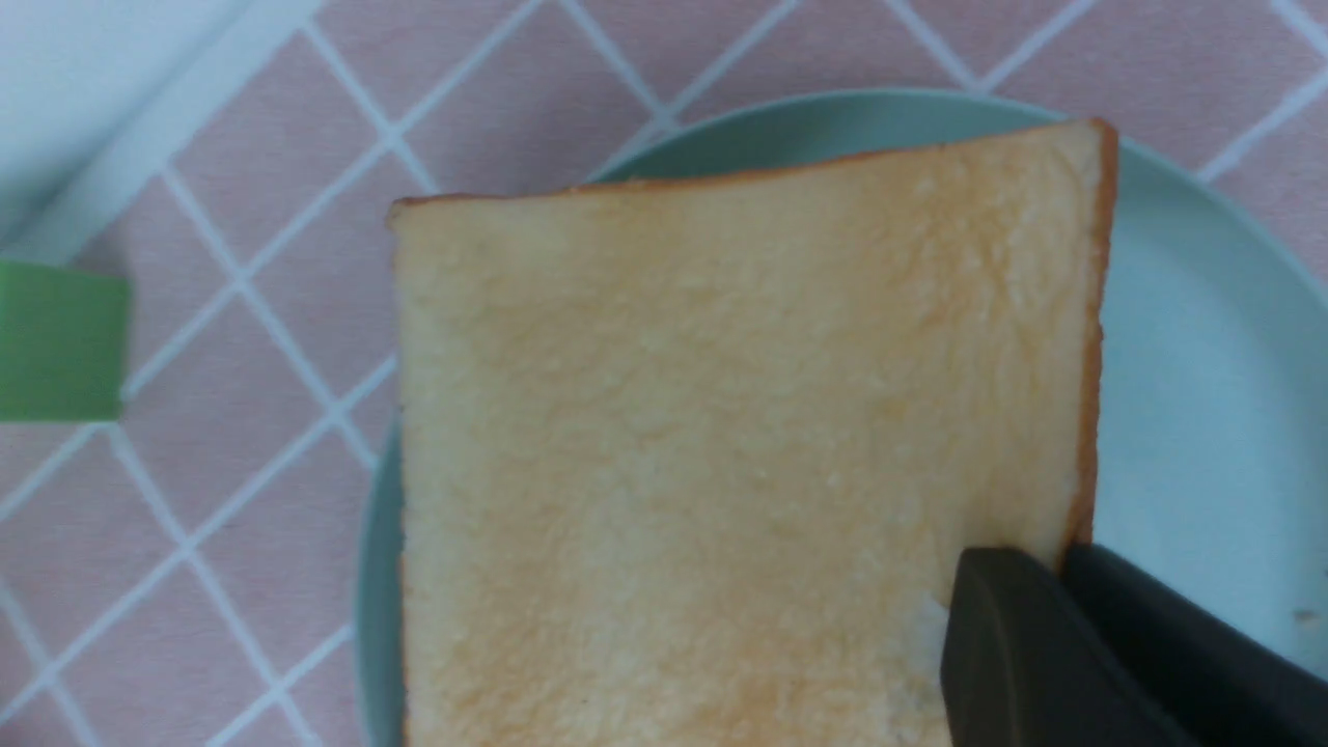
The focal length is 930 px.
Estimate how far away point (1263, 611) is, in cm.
15.9
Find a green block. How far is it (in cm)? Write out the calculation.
Position in the image: (58, 337)
Endpoints: (63, 421), (66, 268)
Apparent size = sqrt((66 - 63)**2 + (421 - 268)**2) = 153 px
Actual size ~ 3.3 cm
Distance from the camera = focal length * actual size / apparent size = 930 * 3.3 / 153 = 20.1 cm
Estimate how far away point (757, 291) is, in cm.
11.5
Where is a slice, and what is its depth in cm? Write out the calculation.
Position in the image: (725, 435)
Endpoints: (404, 455), (1094, 430)
Apparent size = sqrt((1094 - 404)**2 + (455 - 430)**2) = 690 px
Actual size ~ 8.5 cm
Distance from the camera = focal length * actual size / apparent size = 930 * 8.5 / 690 = 11.5 cm
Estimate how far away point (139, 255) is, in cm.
22.3
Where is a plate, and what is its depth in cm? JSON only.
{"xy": [1194, 342], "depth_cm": 16.2}
